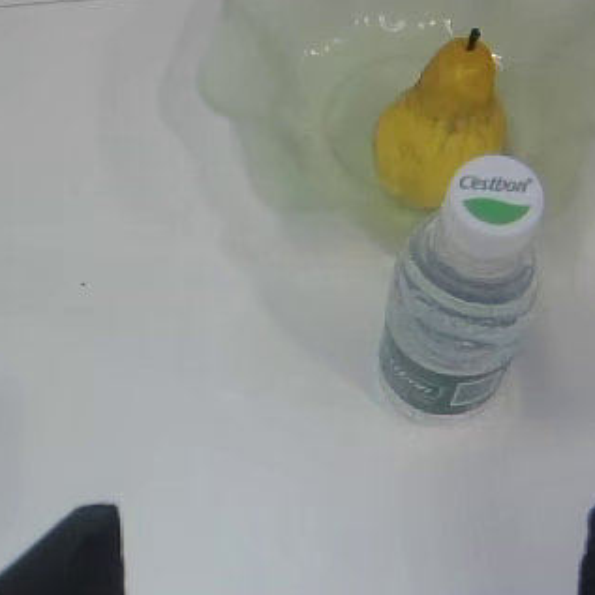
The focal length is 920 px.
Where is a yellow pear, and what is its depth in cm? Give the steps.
Position in the image: (443, 122)
Edges: (380, 177), (494, 80)
Span in pixels = sqrt((494 - 380)^2 + (177 - 80)^2) = 150 px
Actual span: about 7.3 cm
Depth = focal length * actual span / span in pixels = 920 * 7.3 / 150 = 44.8 cm
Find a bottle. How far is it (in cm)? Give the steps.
Position in the image: (460, 299)
Edges: (394, 272), (532, 303)
Span in pixels = sqrt((532 - 394)^2 + (303 - 272)^2) = 141 px
Actual span: about 5.3 cm
Depth = focal length * actual span / span in pixels = 920 * 5.3 / 141 = 34.6 cm
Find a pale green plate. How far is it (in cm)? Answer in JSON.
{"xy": [340, 10], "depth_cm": 53.0}
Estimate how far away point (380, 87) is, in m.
0.529
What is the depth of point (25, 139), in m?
0.517
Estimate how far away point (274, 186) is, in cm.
46.7
